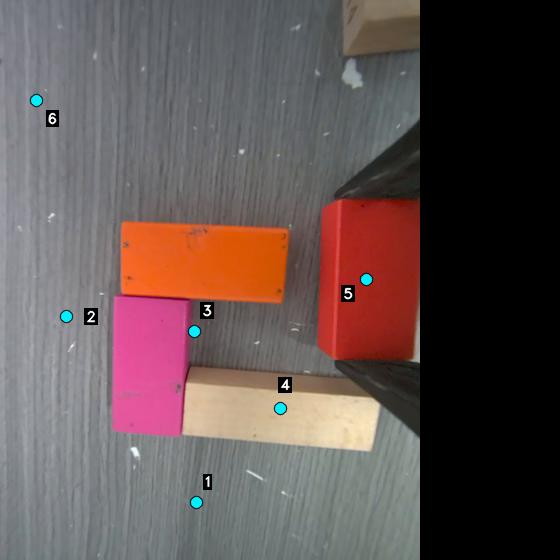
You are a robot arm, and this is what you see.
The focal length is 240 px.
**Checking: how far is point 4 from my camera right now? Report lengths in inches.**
3.7 in

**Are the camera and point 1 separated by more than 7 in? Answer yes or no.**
no

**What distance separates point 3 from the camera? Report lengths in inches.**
4.2 in

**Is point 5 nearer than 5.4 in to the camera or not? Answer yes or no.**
yes

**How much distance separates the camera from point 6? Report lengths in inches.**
3.9 in

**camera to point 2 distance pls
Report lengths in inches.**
4.4 in

